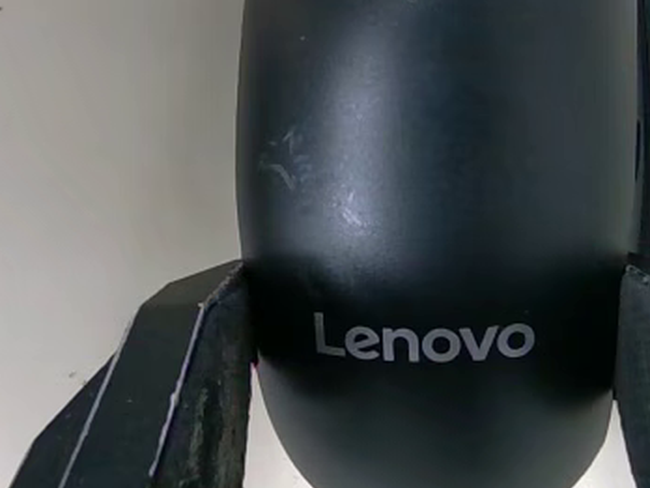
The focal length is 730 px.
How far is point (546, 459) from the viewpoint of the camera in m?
0.089

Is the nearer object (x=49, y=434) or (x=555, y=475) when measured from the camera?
(x=49, y=434)

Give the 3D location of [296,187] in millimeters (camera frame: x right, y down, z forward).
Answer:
(-4, -7, 90)

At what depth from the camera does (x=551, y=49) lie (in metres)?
0.088

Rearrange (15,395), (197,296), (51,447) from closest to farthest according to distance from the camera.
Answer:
(51,447), (197,296), (15,395)

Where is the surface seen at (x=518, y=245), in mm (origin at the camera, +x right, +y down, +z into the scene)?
(22, 0, 83)

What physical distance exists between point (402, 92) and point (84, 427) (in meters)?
0.050

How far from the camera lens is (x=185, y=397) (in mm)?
67

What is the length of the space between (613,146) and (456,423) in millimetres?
40

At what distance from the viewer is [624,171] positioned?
94mm

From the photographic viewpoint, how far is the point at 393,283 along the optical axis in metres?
0.084

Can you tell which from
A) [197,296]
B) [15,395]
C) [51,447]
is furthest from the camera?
[15,395]

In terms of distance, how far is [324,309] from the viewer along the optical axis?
0.286 ft

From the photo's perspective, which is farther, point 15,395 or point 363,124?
point 15,395

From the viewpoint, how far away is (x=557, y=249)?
84 millimetres

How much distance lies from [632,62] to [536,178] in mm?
28

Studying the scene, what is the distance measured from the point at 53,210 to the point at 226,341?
0.069 meters

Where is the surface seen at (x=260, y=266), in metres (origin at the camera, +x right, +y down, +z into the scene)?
(-0.008, 0.003, 0.094)

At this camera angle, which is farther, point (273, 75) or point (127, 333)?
point (273, 75)

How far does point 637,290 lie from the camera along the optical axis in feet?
0.278

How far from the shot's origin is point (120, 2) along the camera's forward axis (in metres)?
0.137

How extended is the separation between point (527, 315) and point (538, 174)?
16 mm

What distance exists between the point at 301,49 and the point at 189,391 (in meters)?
0.046
